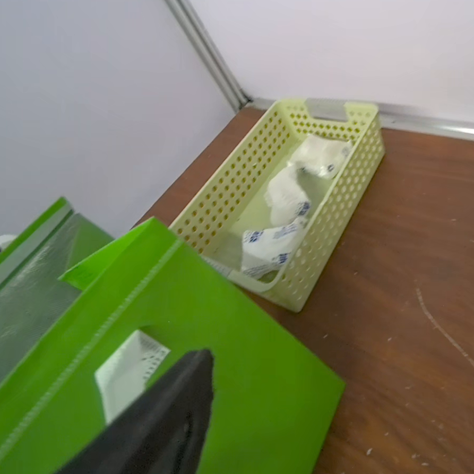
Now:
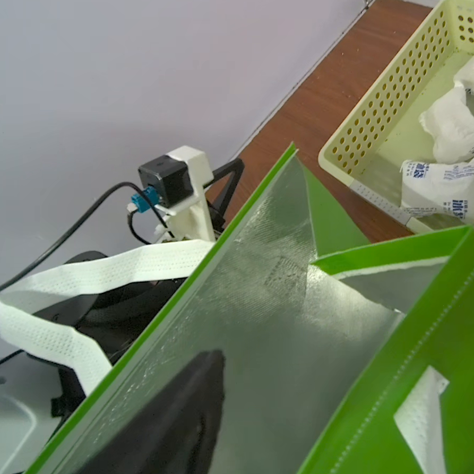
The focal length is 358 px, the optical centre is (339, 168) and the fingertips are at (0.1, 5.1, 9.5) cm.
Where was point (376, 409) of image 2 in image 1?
[78, 361]
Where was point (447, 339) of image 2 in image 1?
[156, 310]
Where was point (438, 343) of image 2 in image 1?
[144, 310]
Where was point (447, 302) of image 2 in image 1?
[144, 276]
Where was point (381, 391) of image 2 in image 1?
[82, 346]
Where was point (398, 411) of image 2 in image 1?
[102, 364]
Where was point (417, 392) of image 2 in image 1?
[120, 347]
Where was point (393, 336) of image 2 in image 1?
[82, 299]
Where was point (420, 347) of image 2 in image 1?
[122, 311]
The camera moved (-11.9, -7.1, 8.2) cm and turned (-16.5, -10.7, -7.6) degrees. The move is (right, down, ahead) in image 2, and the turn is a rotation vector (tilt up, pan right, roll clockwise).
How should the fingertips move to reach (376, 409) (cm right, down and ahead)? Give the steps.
Same point in image 1: (78, 361)
Lens distortion: small
With the camera's turn undone = (78, 361) rotated by (16.5, 10.7, 7.6) degrees = (173, 206)
Disparity in x = 173 - 376 = -203 px
Pixels from centre = 173 - 339 = -166 px
Depth = (focal length · move right - pixels from centre · move ahead) / disparity = (358 · (-11.9) - (-166) · 8.2) / (-203) = (-4260.2 - (-1361.2)) / (-203) = -2899 / (-203) = 14.3 cm
Right of the camera ≈ 1.5 cm
Down from the camera ≈ 9.0 cm
Offset = (right, down, depth) - fingertips = (1.5, 9.0, 14.3) - (0.1, 5.1, 9.5) = (1.4, 3.9, 4.8) cm
Would closing now pinch that exact spot? no
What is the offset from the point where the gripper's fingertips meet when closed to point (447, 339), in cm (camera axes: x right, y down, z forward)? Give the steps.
Same point in image 1: (156, 310)
Lens distortion: small
With the camera's turn undone = (156, 310) rotated by (16.5, 10.7, 7.6) degrees = (233, 177)
Disparity in x = 233 - 447 = -214 px
Pixels from centre = 233 - 339 = -106 px
Depth = (focal length · move right - pixels from centre · move ahead) / disparity = (358 · (-11.9) - (-106) · 8.2) / (-214) = (-4260.2 - (-869.2)) / (-214) = -3391 / (-214) = 15.8 cm
Right of the camera ≈ 4.8 cm
Down from the camera ≈ 7.0 cm
Offset = (right, down, depth) - fingertips = (4.8, 7.0, 15.8) - (0.1, 5.1, 9.5) = (4.7, 1.9, 6.3) cm
Would closing now pinch that exact spot? no
